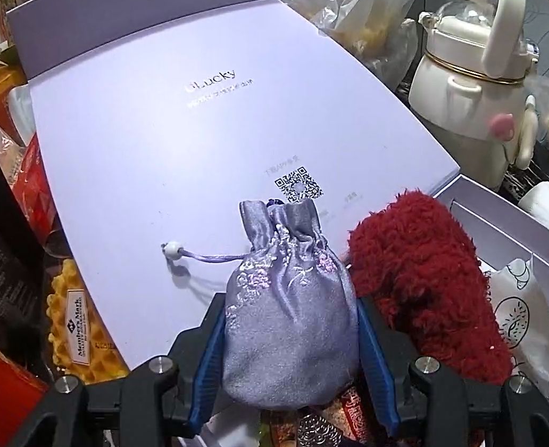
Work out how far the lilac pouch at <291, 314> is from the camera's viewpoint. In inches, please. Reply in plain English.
Measured from the camera, the lilac pouch at <291, 314> is 3.9 inches away.
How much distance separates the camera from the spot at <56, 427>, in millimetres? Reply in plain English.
Looking through the camera, the spot at <56, 427> is about 51 millimetres away.
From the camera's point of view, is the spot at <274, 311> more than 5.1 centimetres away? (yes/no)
Yes.
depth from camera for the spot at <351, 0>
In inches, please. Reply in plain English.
The z-distance from the camera to the spot at <351, 0> is 8.8 inches.
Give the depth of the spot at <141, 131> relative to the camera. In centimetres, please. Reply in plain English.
The camera is separated from the spot at <141, 131> by 16.3 centimetres.
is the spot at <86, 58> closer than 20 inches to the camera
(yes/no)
Yes.
